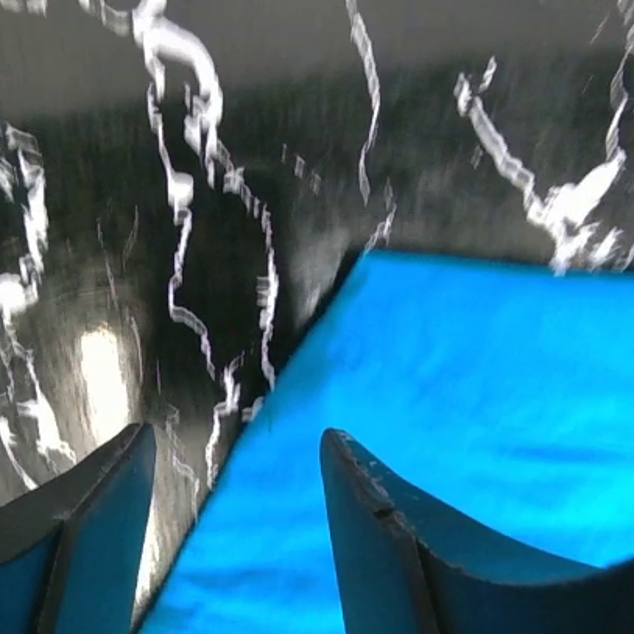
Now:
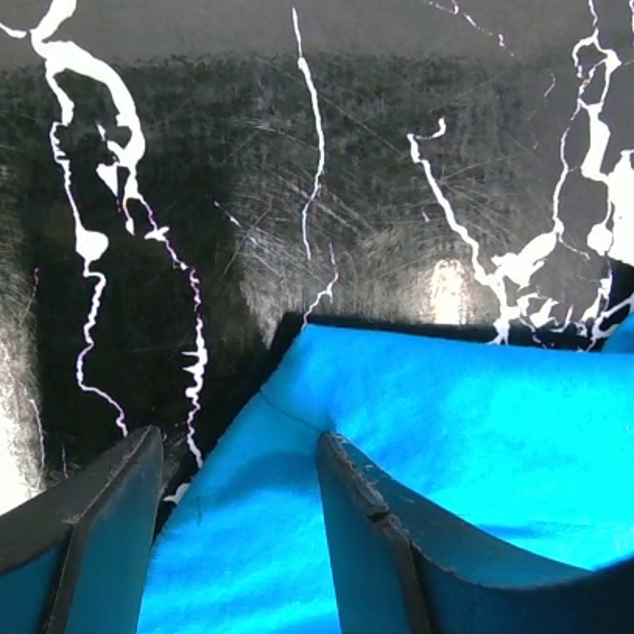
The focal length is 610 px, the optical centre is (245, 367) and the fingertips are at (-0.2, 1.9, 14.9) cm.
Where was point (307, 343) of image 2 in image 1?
[364, 275]
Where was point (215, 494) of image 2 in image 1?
[285, 403]
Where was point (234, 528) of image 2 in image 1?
[301, 440]
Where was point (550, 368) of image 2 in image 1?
[609, 296]
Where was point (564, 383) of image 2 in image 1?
[623, 312]
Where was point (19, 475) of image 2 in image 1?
[122, 386]
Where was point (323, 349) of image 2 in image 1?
[380, 280]
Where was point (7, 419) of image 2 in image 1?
[113, 337]
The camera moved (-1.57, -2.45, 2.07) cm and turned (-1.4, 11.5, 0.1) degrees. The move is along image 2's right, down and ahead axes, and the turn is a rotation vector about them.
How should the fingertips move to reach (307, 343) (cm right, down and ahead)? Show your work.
In image 1: (364, 275)
Lens distortion: small
Corrected for the turn = (364, 275) rotated by (1.4, -11.5, -0.1) degrees = (240, 261)
Parallax in y = 261 − 343 = -82 px
Pixels from centre = 261 − 367 = -106 px
Depth = (focal length × move down − pixels from centre × move ahead) / parallax = (610 × (-2.45) − (-106) × 2.07) / (-82) = (-1494.5 − (-219.42)) / (-82) = -1275.08 / (-82) = 15.5 cm
Right of the camera = (x − centre x) × depth / focal length = (307 − 245) × 15.5 / 610 = 1.6 cm
Down from the camera = (y − centre y) × depth / focal length = (343 − 367) × 15.5 / 610 = -0.6 cm
Offset = (right, down, depth) − fingertips = (1.6, -0.6, 15.5) − (-0.2, 1.9, 14.9) = (1.8, -2.5, 0.6) cm
Between the fingers? no
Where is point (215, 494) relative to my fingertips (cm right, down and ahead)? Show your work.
In image 1: (285, 403)
Lens distortion: small
Corrected for the turn = (285, 403) rotated by (1.4, -11.5, -0.1) degrees = (162, 388)
Parallax in y = 388 − 494 = -106 px
Pixels from centre = 388 − 367 = 21 px
Depth = (focal length × move down − pixels from centre × move ahead) / parallax = (610 × (-2.45) − 21 × 2.07) / (-106) = (-1494.5 − 43.47) / (-106) = -1537.97 / (-106) = 14.5 cm
Right of the camera = (x − centre x) × depth / focal length = (215 − 245) × 14.5 / 610 = -0.7 cm
Down from the camera = (y − centre y) × depth / focal length = (494 − 367) × 14.5 / 610 = 3.0 cm
Offset = (right, down, depth) − fingertips = (-0.7, 3.0, 14.5) − (-0.2, 1.9, 14.9) = (-0.5, 1.1, -0.4) cm
Between the fingers? yes
